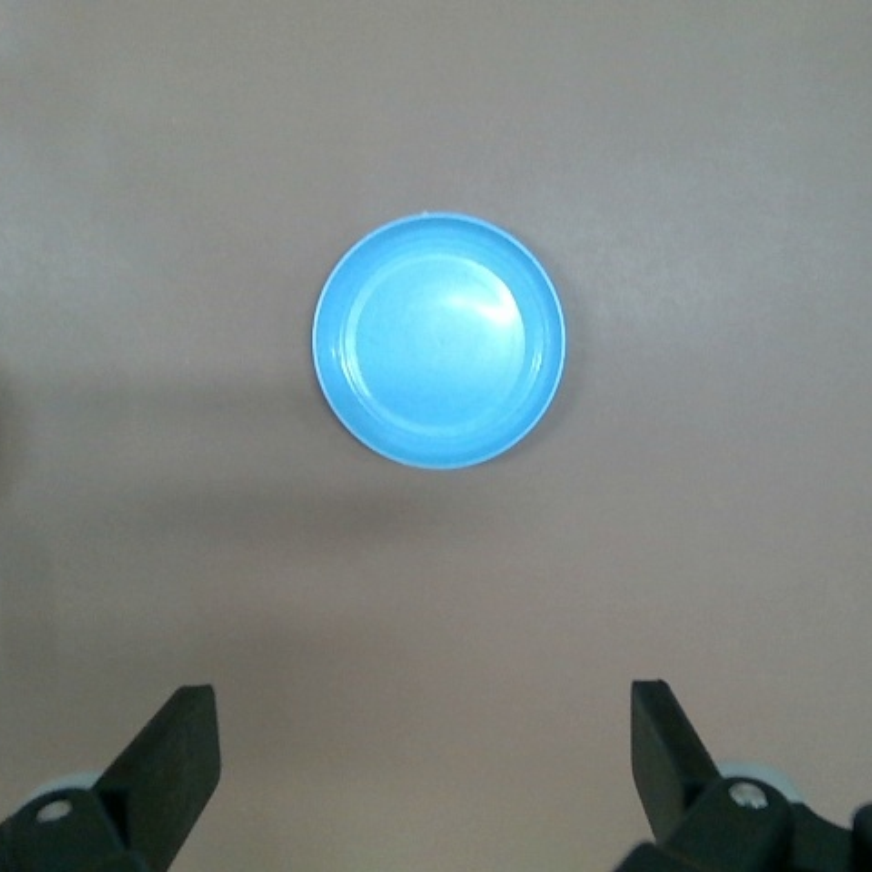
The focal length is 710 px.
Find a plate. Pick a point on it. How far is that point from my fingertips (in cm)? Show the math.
Where the fingertips would meet: at (424, 694), depth: about 16.4 cm
Plate: at (440, 317), depth: about 56.2 cm
Forward = object depth - fingertip depth = 56.2 - 16.4 = 39.8 cm
Right of the fingertips: about -1.4 cm
Down from the fingertips: about -15.7 cm
Distance = sqrt(forward^2 + right^2 + down^2) = sqrt(39.8^2 + (-1.4)^2 + (-15.7)^2) = 42.8 cm
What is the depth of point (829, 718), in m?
0.62
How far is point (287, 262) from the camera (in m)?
0.56
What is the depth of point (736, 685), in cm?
61.4
